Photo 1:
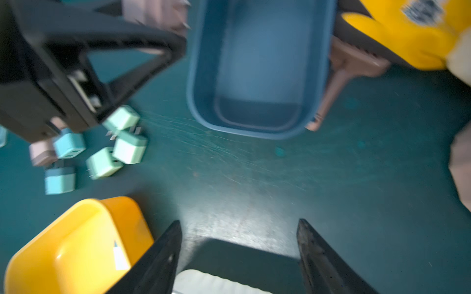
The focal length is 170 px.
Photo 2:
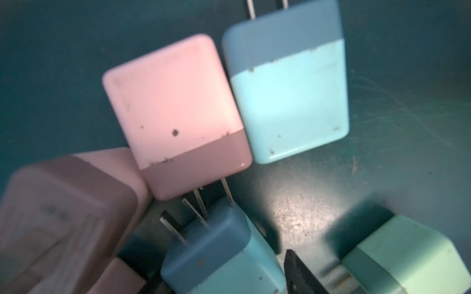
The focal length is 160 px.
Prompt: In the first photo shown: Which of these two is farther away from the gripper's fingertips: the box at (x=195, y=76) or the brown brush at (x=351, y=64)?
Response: brown brush

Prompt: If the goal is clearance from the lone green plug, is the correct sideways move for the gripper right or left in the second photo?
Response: left

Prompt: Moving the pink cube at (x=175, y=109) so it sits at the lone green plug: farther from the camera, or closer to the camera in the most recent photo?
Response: farther

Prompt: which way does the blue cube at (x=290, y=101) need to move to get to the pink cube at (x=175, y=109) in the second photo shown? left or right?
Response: left

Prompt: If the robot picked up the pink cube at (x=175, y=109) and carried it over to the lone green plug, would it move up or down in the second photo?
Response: down

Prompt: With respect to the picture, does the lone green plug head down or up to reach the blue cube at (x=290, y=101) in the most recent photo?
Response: up

